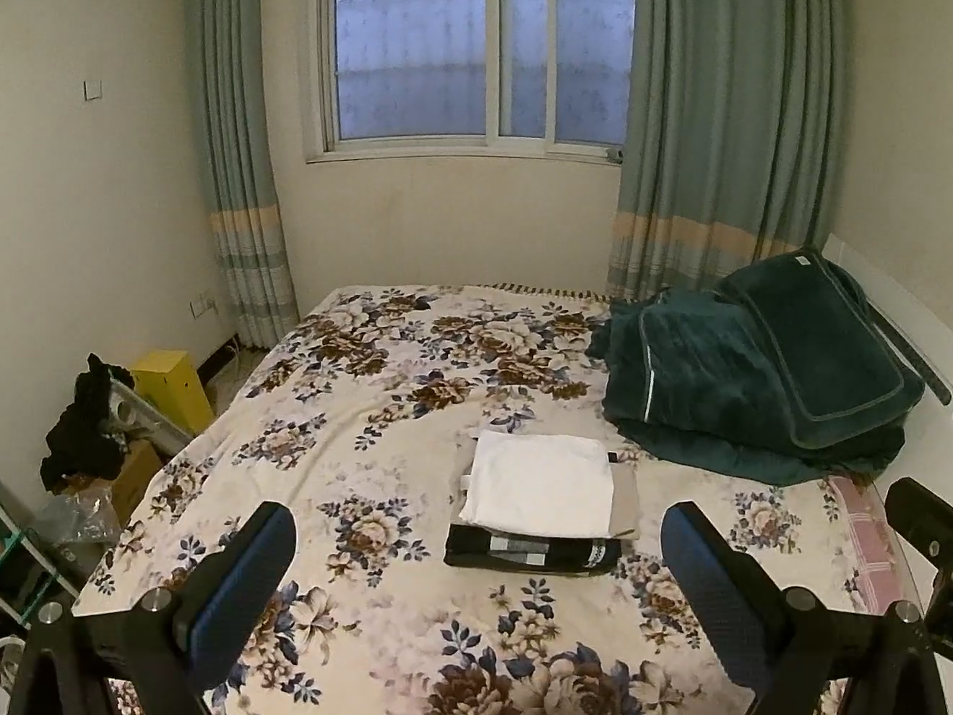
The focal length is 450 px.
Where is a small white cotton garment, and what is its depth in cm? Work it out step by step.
Position in the image: (531, 485)
Edges: (469, 480), (612, 489)
Size in pixels = √((612 - 469)² + (489 - 480)²) = 143 px
Real size ≈ 22.7 cm
Distance = focal length · real size / size in pixels = 450 · 22.7 / 143 = 71.4 cm
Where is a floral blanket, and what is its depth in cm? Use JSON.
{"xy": [394, 684], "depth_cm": 57.0}
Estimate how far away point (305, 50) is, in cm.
151.0
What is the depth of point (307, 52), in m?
1.518
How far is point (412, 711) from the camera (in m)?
0.534
